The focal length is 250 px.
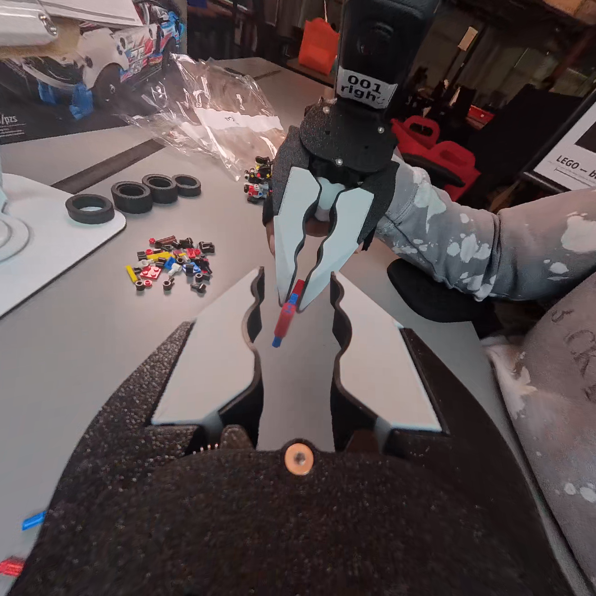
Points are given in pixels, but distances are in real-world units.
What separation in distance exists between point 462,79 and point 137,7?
622.1 cm

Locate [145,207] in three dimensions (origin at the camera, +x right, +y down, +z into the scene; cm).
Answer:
(-19.8, -11.8, 32.6)

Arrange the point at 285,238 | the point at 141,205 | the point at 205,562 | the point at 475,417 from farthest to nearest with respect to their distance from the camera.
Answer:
1. the point at 141,205
2. the point at 285,238
3. the point at 475,417
4. the point at 205,562

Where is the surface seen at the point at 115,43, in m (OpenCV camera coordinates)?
(-0.285, -0.397, 0.390)

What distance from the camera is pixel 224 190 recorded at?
428 mm

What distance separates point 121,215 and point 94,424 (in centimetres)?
32.4

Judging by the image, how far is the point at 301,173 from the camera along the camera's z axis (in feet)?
0.605

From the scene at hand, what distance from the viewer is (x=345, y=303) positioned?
0.106 meters

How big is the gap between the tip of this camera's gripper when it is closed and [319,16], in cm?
645.9

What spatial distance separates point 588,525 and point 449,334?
0.201 meters

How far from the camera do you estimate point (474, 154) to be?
1.082 metres

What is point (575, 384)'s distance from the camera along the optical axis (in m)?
0.248

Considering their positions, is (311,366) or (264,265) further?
(264,265)

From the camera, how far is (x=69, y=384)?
184 millimetres

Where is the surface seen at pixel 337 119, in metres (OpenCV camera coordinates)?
(0.030, -0.134, 0.188)

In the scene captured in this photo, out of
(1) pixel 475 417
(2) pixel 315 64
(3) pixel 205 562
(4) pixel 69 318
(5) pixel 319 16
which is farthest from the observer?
(5) pixel 319 16

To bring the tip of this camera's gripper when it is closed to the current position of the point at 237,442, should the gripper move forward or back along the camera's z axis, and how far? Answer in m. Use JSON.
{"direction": "back", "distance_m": 0.095}

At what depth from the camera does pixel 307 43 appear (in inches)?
83.75

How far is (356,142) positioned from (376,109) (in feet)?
0.097

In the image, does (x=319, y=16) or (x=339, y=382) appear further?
(x=319, y=16)

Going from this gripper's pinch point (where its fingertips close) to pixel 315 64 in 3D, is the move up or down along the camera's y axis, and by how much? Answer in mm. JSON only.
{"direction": "up", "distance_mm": 2056}

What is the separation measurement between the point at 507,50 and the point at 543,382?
6729mm

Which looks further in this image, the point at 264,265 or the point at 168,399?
the point at 264,265

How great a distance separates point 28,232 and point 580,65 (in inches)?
285.46

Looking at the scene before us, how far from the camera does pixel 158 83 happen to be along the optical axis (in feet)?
1.579

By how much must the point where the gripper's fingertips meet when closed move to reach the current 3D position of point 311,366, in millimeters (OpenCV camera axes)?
(14, 84, 101)

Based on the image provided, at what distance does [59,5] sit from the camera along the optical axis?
0.680ft
